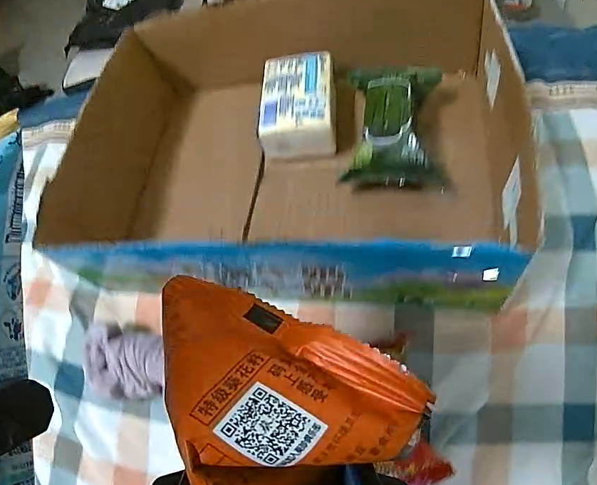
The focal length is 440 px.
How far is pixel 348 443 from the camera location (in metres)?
0.083

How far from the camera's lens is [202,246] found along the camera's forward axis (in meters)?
0.244

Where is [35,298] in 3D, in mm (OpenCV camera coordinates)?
(-255, 45, 368)

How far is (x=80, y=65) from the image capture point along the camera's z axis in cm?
108.2

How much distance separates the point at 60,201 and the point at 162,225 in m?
0.097

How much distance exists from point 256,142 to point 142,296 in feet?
0.551

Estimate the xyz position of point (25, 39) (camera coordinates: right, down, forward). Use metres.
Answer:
(-1.623, -1.348, 2.117)

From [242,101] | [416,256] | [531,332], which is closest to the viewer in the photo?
[416,256]

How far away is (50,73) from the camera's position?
183.5cm

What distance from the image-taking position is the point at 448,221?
1.047 feet

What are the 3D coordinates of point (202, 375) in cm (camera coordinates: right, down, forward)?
(-2.0, 2.8, 8.8)

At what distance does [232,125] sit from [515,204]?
0.266m

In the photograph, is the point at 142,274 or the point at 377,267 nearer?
the point at 377,267

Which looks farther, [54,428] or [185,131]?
[185,131]

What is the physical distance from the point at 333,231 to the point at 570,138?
9.02 inches

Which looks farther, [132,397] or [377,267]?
[132,397]

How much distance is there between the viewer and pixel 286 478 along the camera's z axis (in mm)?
86

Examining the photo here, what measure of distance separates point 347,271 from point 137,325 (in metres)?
0.181

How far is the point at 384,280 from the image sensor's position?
26.2cm

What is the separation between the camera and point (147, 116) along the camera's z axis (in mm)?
403

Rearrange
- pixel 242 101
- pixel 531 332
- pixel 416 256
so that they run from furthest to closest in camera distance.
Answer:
pixel 242 101
pixel 531 332
pixel 416 256

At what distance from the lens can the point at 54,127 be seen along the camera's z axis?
0.486 meters

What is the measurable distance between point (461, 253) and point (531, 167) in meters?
0.067
